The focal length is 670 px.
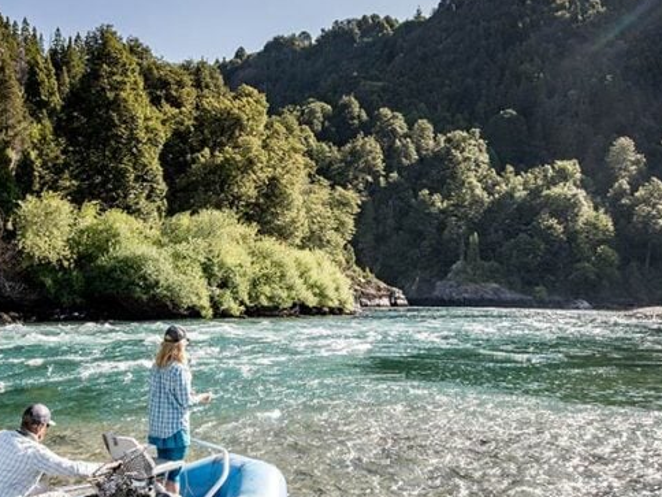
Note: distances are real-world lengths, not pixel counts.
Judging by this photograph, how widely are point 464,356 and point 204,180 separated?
3437 cm

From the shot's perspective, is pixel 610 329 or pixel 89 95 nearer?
pixel 610 329

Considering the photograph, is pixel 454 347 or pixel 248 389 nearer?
pixel 248 389

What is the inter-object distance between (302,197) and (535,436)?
52.6 m

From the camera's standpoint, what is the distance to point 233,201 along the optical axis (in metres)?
54.9

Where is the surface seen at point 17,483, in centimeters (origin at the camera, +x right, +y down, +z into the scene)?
(-247, 184, 483)

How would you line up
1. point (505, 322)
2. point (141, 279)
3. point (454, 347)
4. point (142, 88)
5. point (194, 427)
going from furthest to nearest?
point (142, 88) > point (505, 322) > point (141, 279) > point (454, 347) > point (194, 427)

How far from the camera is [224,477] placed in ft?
23.1

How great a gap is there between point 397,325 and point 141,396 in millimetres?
25841

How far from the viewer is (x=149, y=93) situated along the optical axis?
63.8 meters

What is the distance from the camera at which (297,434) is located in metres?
11.8

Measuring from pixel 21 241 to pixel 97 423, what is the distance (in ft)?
86.7

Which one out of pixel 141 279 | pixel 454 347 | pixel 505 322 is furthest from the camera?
pixel 505 322

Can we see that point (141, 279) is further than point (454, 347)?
Yes

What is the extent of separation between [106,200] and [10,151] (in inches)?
307

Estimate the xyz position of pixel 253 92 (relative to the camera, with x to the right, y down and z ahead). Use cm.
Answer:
(-738, -1390, 6327)

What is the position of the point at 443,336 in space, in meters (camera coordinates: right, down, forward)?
(5.17, 4.25, 32.65)

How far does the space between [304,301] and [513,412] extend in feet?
107

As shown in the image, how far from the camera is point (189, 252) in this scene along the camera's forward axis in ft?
129

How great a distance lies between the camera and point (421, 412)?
45.9 feet

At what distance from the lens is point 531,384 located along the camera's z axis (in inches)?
720

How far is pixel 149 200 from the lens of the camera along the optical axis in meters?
49.3

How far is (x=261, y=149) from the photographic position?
58.1 meters
